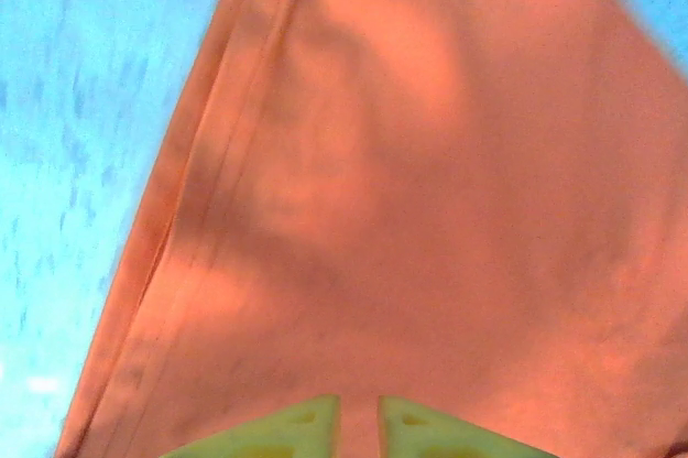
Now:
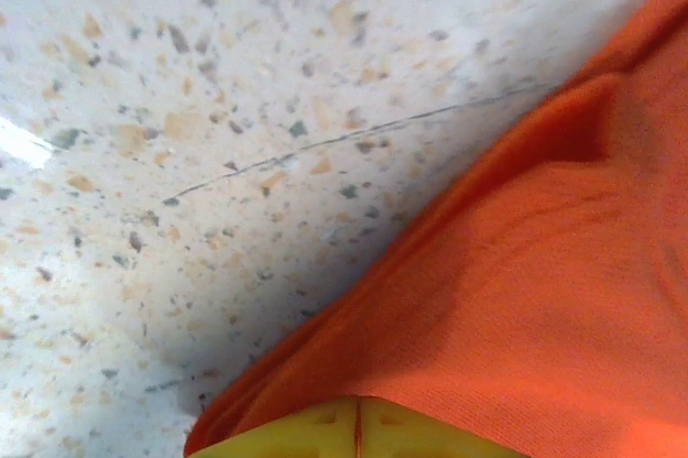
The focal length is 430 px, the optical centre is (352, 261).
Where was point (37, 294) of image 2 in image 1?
out of view
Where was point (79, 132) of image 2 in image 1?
out of view
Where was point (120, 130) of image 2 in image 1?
out of view
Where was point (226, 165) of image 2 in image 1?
out of view
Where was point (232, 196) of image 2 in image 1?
out of view
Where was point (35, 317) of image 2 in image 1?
out of view
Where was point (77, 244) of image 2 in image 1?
out of view
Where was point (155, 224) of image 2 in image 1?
out of view
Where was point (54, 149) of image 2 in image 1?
out of view
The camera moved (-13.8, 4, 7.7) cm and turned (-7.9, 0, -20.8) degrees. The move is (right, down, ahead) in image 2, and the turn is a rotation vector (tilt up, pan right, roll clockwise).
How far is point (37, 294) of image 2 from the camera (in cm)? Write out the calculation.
Same point in image 1: out of view, so can't triangulate
Depth by eye ≈ 7.0 cm
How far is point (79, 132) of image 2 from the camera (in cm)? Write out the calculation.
Same point in image 1: out of view, so can't triangulate
Depth by eye ≈ 6.0 cm
